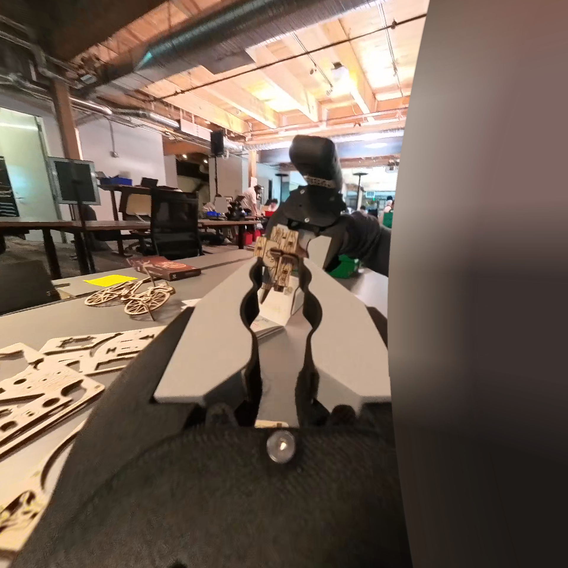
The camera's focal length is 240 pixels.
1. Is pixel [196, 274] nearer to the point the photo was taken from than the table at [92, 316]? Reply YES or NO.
NO
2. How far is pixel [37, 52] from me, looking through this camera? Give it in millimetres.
3215
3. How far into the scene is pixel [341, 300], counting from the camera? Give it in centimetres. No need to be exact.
10
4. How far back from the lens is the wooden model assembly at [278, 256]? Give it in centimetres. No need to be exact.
14
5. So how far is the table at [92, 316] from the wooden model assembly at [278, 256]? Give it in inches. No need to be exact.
15
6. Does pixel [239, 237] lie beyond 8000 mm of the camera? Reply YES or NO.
NO
